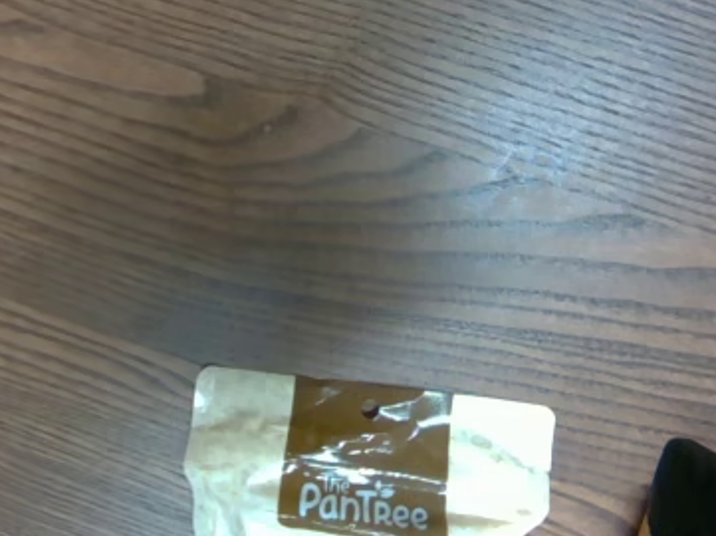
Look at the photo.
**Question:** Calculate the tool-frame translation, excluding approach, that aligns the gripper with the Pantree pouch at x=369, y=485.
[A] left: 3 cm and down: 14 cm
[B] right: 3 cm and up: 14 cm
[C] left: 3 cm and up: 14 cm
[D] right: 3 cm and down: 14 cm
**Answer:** D

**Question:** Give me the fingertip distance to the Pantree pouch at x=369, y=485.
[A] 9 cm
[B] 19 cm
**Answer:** B

